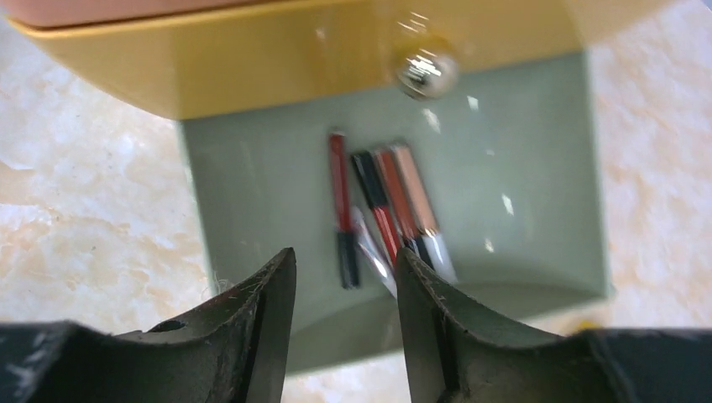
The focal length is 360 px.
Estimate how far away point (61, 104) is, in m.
0.244
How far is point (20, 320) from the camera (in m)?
0.244
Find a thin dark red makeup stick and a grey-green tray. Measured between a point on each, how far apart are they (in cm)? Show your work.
Thin dark red makeup stick: pixel (337, 149), depth ≈ 24.2 cm
Grey-green tray: pixel (500, 138), depth ≈ 24.1 cm
Difference across the image ≈ 10.9 cm
Depth difference = 24.2 − 24.1 = 0.1 cm
Distance = √(difference across the image² + depth difference²) = √(10.9² + 0.1²) = 10.9 cm
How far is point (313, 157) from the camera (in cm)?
24.7
